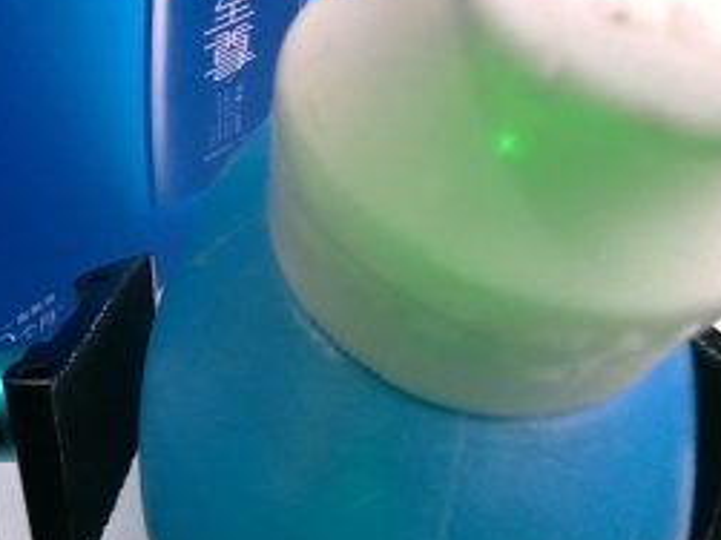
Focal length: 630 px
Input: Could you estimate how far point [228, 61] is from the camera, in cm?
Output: around 17.9 cm
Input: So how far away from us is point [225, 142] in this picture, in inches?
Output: around 8.0 in
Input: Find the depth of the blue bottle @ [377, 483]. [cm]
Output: around 5.7 cm
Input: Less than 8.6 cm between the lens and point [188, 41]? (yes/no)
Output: no
